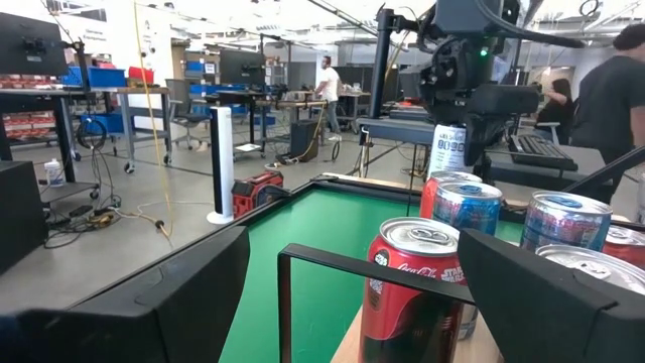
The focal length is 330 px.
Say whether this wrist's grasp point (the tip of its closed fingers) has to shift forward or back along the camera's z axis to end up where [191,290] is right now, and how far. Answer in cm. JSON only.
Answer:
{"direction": "back", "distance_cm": 4.1}

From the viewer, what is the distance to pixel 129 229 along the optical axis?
2199 millimetres

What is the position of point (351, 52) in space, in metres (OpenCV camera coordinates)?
(0.387, -1.966, 4.867)

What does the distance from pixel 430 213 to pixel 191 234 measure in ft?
7.041

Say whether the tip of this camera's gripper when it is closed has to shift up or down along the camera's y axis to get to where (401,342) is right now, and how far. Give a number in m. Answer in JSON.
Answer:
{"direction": "down", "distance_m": 0.077}

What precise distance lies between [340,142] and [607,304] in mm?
4755

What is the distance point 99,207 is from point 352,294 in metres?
2.726

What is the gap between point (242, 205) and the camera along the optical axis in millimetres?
2244

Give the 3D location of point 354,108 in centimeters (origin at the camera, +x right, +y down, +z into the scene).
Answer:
(42.8, -112.5, 483.3)

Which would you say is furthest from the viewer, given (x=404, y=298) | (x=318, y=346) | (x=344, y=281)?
(x=344, y=281)

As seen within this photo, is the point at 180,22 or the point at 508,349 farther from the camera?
the point at 180,22

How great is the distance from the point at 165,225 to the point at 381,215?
2.005 metres

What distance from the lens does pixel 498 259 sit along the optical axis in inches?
3.40

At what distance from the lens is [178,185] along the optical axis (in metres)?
3.114

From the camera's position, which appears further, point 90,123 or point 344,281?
point 90,123

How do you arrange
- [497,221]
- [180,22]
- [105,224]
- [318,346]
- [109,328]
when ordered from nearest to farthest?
[109,328]
[497,221]
[318,346]
[105,224]
[180,22]

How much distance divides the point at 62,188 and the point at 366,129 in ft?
8.072

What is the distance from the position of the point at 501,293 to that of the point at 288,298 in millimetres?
107

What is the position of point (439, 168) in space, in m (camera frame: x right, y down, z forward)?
(0.151, -0.021, 0.430)

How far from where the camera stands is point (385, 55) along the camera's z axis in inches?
45.79

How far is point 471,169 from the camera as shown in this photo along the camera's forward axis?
0.423 metres

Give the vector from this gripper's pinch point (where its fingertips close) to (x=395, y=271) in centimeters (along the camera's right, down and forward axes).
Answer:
(2.0, 1.8, 3.0)

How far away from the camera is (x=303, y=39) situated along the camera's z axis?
4.848 metres

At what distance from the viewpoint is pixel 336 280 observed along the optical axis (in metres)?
0.453

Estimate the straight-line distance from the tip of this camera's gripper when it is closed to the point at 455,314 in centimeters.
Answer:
12.6

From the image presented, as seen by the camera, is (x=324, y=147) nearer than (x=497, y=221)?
No

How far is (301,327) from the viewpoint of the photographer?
1.196 ft
